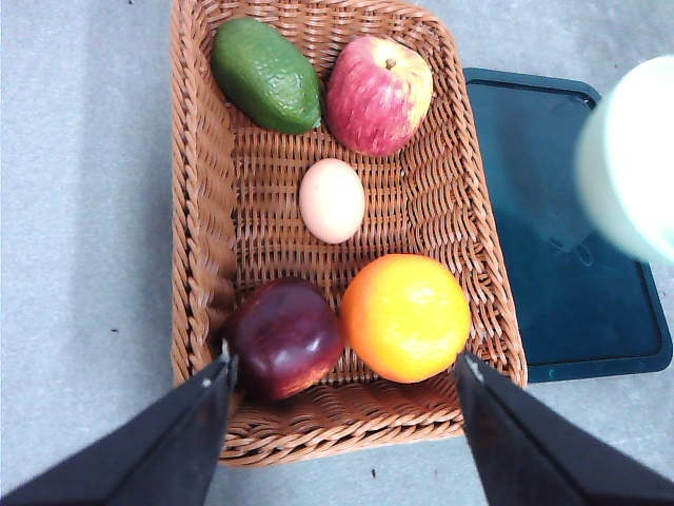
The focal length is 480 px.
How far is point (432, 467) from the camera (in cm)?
31.7
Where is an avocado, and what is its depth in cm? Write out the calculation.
Pixel: (263, 73)
Edge pixels: (241, 109), (295, 46)
Size in pixels = √((295 - 241)² + (109 - 46)²) = 83 px
Actual size ≈ 5.4 cm
Depth = focal length × actual size / size in pixels = 480 × 5.4 / 83 = 31.2 cm
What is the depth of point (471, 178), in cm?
32.1
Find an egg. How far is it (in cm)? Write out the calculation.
Pixel: (331, 189)
Edge pixels: (332, 158), (332, 242)
Size in pixels = 242 - 158 = 84 px
Actual size ≈ 5.6 cm
Depth = focal length × actual size / size in pixels = 480 × 5.6 / 84 = 32.0 cm
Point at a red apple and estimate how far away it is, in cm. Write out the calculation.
Pixel: (380, 86)
Edge pixels: (357, 151), (397, 43)
Size in pixels = √((397 - 357)² + (151 - 43)²) = 115 px
Actual size ≈ 7.5 cm
Depth = focal length × actual size / size in pixels = 480 × 7.5 / 115 = 31.3 cm
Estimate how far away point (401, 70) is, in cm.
30.9
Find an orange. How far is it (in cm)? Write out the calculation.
Pixel: (405, 311)
Edge pixels: (363, 360), (450, 273)
Size in pixels = √((450 - 363)² + (360 - 273)²) = 123 px
Actual size ≈ 7.3 cm
Depth = focal length × actual size / size in pixels = 480 × 7.3 / 123 = 28.5 cm
